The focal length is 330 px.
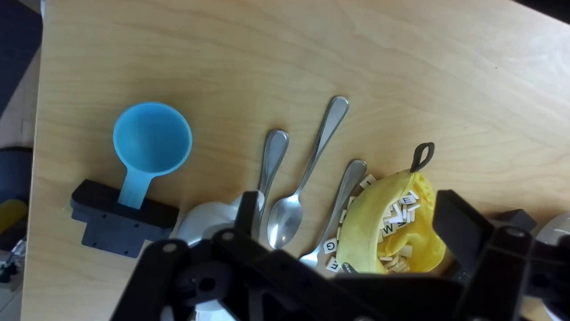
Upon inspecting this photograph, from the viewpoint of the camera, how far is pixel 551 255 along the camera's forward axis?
0.11 meters

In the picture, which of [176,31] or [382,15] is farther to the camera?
[382,15]

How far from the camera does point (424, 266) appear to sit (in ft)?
1.38

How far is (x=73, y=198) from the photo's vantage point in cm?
30.9

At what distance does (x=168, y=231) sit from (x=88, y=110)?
147 millimetres

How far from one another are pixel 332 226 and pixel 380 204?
75 millimetres

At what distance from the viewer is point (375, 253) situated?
38.0 cm

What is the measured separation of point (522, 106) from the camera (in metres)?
0.42

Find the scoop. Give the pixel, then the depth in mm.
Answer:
(152,137), 335 mm

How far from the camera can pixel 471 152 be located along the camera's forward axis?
0.43 meters

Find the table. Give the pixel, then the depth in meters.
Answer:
(401, 80), 0.382 meters

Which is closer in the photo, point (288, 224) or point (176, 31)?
point (176, 31)

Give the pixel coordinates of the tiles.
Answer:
(389, 229)

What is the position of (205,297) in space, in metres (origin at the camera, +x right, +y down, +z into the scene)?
(-0.028, 0.047, 0.114)

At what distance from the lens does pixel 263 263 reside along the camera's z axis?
0.09 metres

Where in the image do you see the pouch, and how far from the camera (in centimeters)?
(366,230), 38.1 centimeters

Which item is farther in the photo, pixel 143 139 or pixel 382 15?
pixel 382 15

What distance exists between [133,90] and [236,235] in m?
0.28

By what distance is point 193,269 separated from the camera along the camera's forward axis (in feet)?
0.36

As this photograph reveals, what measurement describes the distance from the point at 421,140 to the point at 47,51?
41.5cm

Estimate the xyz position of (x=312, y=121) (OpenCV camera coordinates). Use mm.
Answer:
(30, -47, 376)
